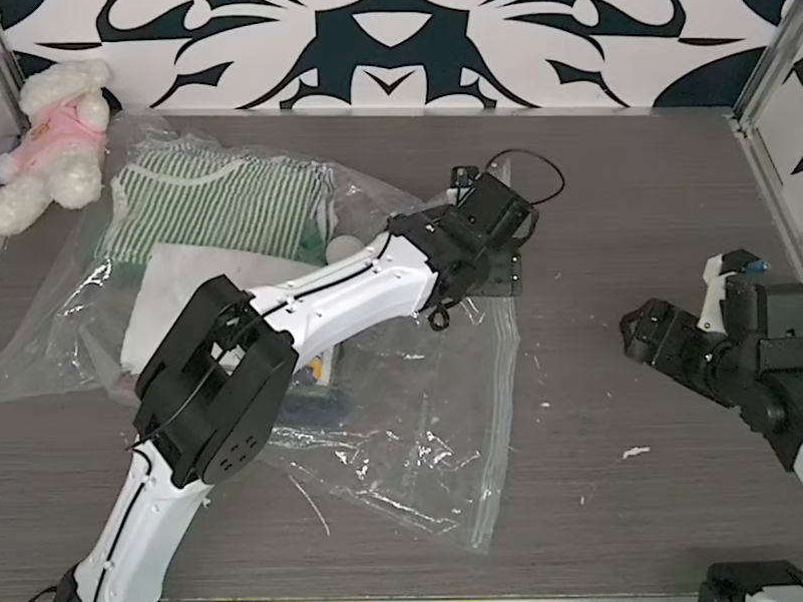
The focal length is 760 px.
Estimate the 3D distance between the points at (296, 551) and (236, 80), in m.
0.70
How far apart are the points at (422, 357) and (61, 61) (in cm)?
71.6
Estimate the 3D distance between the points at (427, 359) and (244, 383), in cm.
46.4
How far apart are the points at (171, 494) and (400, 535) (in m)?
0.36
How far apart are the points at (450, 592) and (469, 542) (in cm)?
5.9
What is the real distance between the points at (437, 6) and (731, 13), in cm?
43.7
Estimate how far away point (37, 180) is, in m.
1.03
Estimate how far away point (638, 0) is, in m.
1.12
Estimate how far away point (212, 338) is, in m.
0.54
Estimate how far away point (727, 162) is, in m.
1.20
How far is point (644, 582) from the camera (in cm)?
80.2
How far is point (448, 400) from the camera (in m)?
0.90
